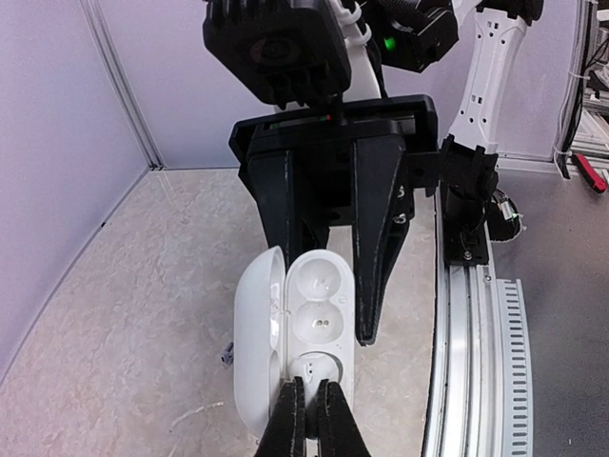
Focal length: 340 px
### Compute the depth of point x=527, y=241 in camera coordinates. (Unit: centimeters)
46

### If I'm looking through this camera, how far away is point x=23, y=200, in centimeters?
51

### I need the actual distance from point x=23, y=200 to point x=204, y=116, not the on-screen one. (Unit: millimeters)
463

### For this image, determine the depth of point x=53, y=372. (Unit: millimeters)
423

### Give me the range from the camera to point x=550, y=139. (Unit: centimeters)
56

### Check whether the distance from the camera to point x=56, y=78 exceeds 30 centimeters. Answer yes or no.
Yes

